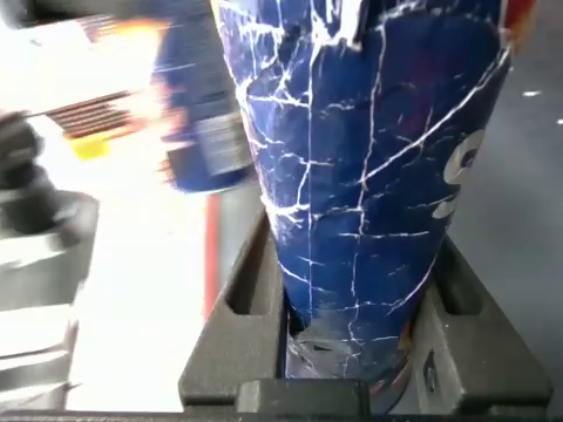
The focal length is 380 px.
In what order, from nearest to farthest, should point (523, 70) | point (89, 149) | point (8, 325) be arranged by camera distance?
point (523, 70) → point (8, 325) → point (89, 149)

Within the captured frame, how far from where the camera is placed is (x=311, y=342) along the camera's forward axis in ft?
0.310

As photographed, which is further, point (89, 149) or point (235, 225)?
point (89, 149)

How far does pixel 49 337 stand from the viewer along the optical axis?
0.418 m

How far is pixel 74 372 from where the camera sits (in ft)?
1.357

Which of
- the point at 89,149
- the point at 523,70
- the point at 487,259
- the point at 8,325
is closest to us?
the point at 487,259

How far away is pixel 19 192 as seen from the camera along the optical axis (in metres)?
0.485

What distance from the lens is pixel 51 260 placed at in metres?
0.501

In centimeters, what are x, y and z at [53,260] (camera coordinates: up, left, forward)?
(-6.2, 28.2, 50.1)

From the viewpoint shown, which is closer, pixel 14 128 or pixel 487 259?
pixel 487 259

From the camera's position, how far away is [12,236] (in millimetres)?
517

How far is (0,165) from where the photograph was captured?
1.489ft

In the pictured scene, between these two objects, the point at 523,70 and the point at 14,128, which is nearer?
the point at 523,70

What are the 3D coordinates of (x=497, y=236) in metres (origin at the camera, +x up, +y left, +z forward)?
(-0.020, -0.167, 0.281)

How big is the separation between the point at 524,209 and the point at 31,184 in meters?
0.538

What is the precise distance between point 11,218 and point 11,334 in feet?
0.495

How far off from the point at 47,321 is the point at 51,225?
141 mm

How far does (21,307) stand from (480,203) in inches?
19.21

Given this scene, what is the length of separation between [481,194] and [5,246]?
56.1 centimetres

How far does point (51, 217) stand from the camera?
520 millimetres

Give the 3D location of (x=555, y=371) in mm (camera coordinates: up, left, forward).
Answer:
(-95, -161, 210)

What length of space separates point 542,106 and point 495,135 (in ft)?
0.165

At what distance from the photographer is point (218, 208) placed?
1.114ft
